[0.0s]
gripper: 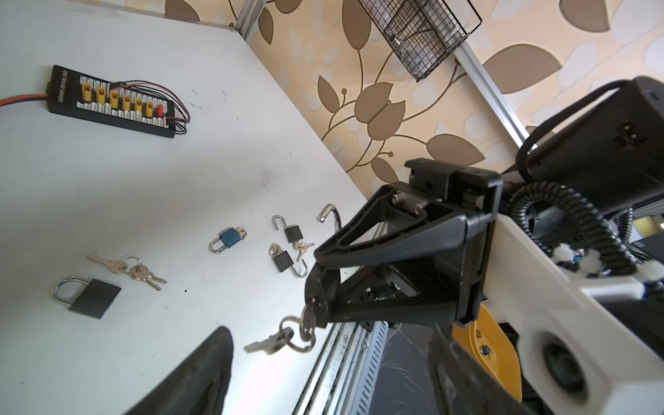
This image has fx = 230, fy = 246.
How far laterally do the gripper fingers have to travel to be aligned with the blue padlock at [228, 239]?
Around 6.4 inches to the left.
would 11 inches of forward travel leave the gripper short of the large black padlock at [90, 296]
no
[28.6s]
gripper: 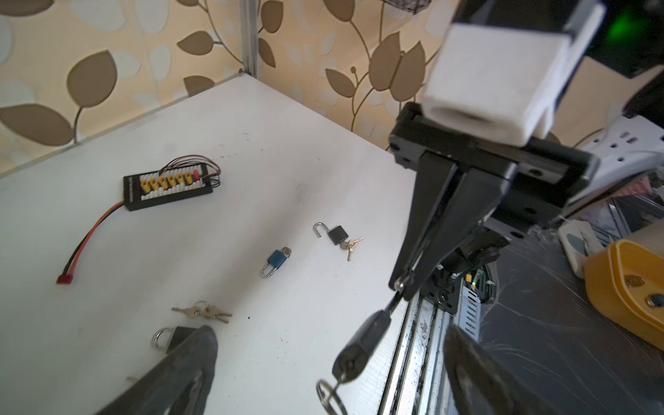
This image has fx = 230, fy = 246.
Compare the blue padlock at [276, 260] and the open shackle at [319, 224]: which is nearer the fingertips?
That would be the blue padlock.
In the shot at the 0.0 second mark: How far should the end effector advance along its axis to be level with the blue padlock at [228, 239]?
9.9 inches in the pointing direction.
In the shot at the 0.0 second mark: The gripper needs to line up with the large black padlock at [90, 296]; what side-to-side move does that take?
For the large black padlock at [90, 296]: 10.0 inches to the left.
